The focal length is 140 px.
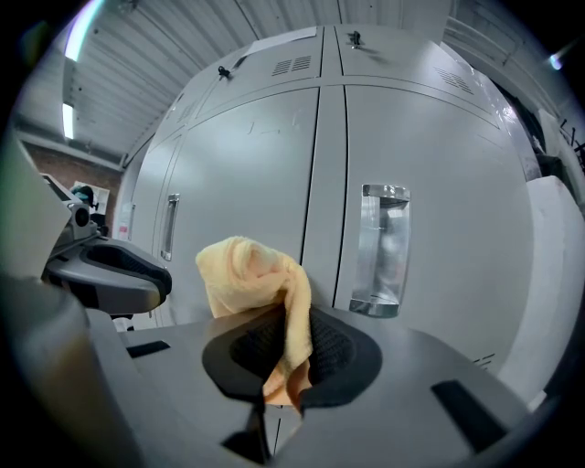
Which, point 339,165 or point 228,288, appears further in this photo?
point 339,165

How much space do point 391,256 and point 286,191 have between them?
0.103m

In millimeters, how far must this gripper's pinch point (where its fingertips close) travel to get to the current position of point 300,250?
42

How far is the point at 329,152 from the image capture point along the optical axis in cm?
11.3

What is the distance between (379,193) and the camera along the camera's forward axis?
0.323 feet

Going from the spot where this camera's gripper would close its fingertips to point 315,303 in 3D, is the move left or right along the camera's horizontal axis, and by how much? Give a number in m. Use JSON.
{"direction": "right", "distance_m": 0.025}

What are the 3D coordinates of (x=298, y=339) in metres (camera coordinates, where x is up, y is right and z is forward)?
(-0.074, 0.003, 0.084)

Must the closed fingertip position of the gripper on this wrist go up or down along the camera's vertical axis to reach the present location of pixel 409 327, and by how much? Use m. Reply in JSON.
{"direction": "down", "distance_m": 0.024}

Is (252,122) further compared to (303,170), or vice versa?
(252,122)

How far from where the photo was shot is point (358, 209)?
10.3 cm

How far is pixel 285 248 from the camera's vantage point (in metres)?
0.118

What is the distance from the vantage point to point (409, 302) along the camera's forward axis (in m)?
0.084

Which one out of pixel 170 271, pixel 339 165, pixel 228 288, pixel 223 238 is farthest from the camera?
pixel 170 271

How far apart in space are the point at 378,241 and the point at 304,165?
0.091 m

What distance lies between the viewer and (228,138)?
155 mm

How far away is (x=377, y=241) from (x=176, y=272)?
25.2cm

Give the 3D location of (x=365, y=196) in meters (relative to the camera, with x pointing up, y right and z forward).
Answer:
(0.030, 0.057, 0.102)

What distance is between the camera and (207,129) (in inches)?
6.97

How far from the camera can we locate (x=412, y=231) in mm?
89

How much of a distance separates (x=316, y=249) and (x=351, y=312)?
6.0 cm

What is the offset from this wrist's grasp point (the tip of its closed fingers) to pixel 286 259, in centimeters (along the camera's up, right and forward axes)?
(3.3, 0.1, 0.4)

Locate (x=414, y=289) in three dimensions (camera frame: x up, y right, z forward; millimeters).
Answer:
(-43, 95, 84)

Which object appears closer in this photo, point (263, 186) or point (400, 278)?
point (400, 278)

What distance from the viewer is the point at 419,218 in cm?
8.7

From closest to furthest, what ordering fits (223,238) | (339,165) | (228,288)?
(228,288) < (339,165) < (223,238)

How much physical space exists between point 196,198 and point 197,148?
0.095 metres

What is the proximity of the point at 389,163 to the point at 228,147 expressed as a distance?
185 millimetres
